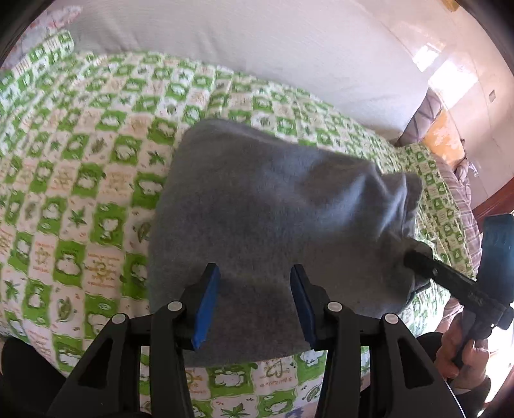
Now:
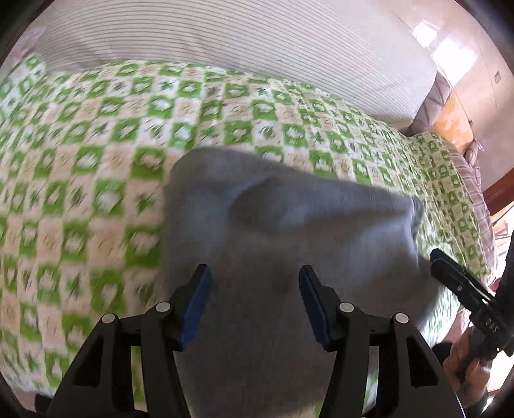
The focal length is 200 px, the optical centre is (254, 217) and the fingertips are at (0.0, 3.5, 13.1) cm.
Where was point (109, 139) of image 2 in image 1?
[131, 108]
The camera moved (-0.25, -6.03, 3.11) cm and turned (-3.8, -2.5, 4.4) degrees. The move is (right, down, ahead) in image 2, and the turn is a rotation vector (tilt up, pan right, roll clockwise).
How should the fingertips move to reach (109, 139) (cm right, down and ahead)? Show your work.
In image 1: (131, 108)
Lens distortion: too large to triangulate
Estimated depth ≈ 17.5 cm
Right of the camera ≈ -17.1 cm
Down from the camera ≈ -9.2 cm
Offset = (right, down, depth) - fingertips = (-17.1, -9.2, 17.5) - (0.0, 3.5, 13.1) = (-17.1, -12.7, 4.4) cm
Between the fingers? no
